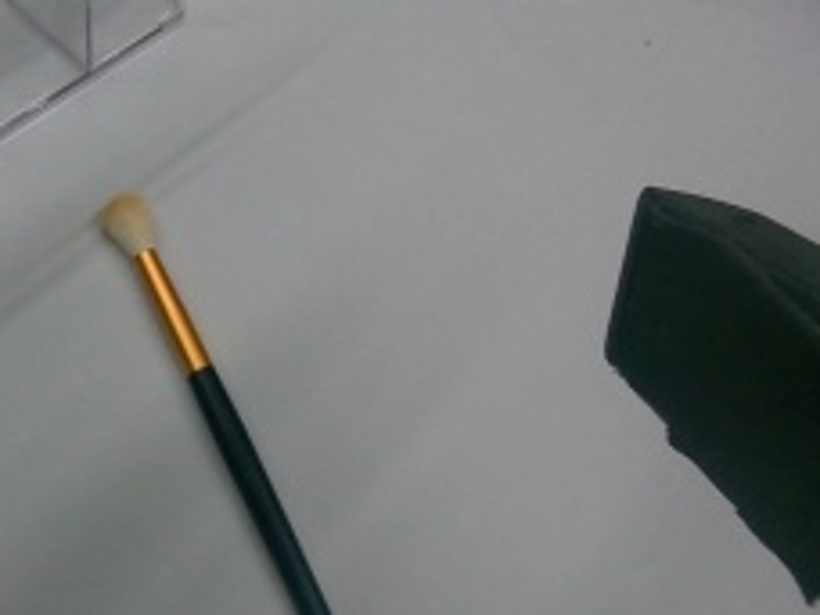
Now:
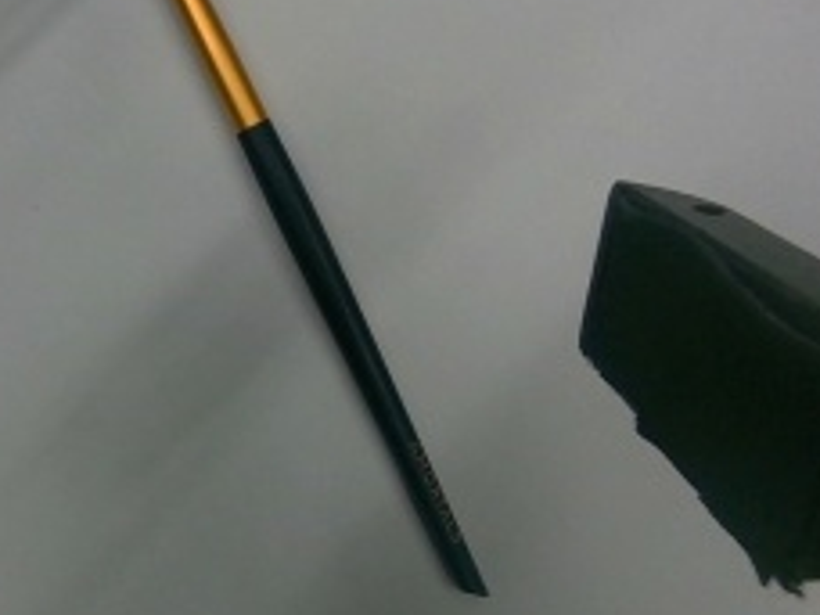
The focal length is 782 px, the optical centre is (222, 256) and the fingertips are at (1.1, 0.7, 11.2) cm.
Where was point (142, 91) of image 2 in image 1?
[111, 342]
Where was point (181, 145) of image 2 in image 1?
[135, 383]
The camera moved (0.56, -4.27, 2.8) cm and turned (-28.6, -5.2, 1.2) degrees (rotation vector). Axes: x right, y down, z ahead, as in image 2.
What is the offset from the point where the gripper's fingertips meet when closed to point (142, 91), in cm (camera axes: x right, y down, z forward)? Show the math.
Match in image 1: (111, 342)
Lens distortion: small
Without the rotation = (111, 342) rotated by (28.6, 5.2, -1.2) degrees = (176, -63)
Disparity in y = -63 − 91 = -154 px
Pixels from centre = -63 − 256 = -319 px
Depth = (focal length × move down − pixels from centre × move ahead) / disparity = (782 × (-4.27) − (-319) × 2.8) / (-154) = (-3339.14 − (-893.2)) / (-154) = -2445.94 / (-154) = 15.9 cm
Right of the camera = (x − centre x) × depth / focal length = (142 − 222) × 15.9 / 782 = -1.6 cm
Down from the camera = (y − centre y) × depth / focal length = (91 − 256) × 15.9 / 782 = -3.4 cm
From the fingertips = (right, down, depth) − fingertips = (-1.6, -3.4, 15.9) − (1.1, 0.7, 11.2) = (-2.7, -4.1, 4.7) cm
Between the fingers? no
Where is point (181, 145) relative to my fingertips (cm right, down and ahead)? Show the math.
Match in image 1: (135, 383)
Lens distortion: small
Without the rotation = (135, 383) rotated by (28.6, 5.2, -1.2) degrees = (204, -18)
Disparity in y = -18 − 145 = -163 px
Pixels from centre = -18 − 256 = -274 px
Depth = (focal length × move down − pixels from centre × move ahead) / disparity = (782 × (-4.27) − (-274) × 2.8) / (-163) = (-3339.14 − (-767.2)) / (-163) = -2571.94 / (-163) = 15.8 cm
Right of the camera = (x − centre x) × depth / focal length = (181 − 222) × 15.8 / 782 = -0.8 cm
Down from the camera = (y − centre y) × depth / focal length = (145 − 256) × 15.8 / 782 = -2.2 cm
From the fingertips = (right, down, depth) − fingertips = (-0.8, -2.2, 15.8) − (1.1, 0.7, 11.2) = (-1.9, -2.9, 4.6) cm
Between the fingers? no
